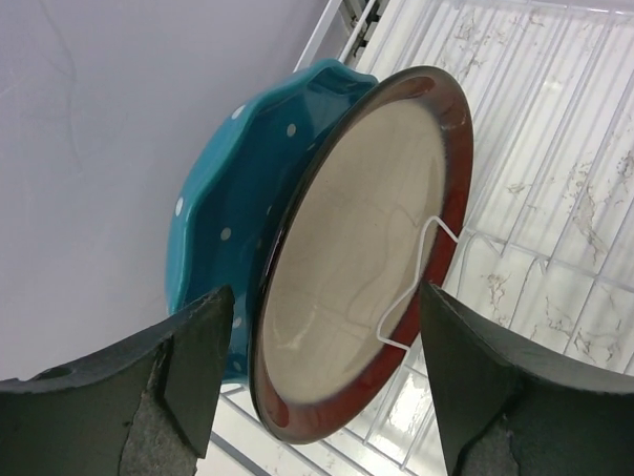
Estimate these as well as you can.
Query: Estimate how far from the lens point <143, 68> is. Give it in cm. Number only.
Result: 28.3
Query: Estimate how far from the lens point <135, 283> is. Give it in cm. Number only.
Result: 34.6
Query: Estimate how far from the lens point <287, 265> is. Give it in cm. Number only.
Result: 16.2
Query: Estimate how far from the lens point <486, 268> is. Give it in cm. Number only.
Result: 30.4
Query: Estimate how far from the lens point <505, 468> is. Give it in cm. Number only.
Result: 7.5
